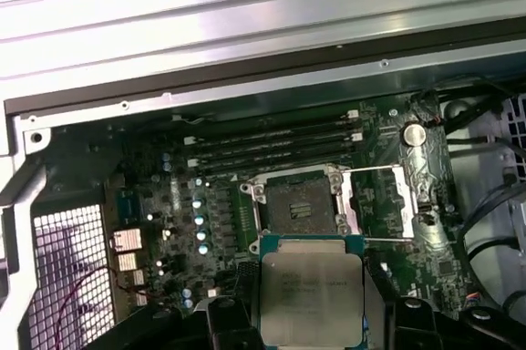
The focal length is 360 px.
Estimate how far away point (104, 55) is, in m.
0.364
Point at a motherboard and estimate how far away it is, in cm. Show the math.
Position in the image: (386, 177)
Endpoints: (117, 199), (456, 206)
Span in pixels = sqrt((456 - 117)^2 + (206 - 199)^2) = 339 px
Real span ≈ 30.7 cm
Distance from the camera = focal length * real span / span in pixels = 360 * 30.7 / 339 = 32.6 cm
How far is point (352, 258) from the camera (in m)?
0.151
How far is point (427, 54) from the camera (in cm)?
18.7
